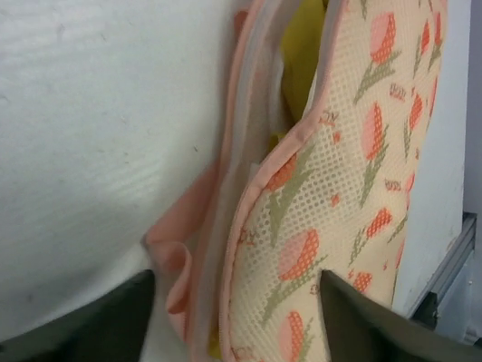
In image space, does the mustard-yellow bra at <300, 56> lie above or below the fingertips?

above

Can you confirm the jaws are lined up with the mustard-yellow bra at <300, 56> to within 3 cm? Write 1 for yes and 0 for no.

0

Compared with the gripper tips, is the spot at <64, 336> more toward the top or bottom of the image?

bottom

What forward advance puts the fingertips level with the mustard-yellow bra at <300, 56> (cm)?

10.5 cm

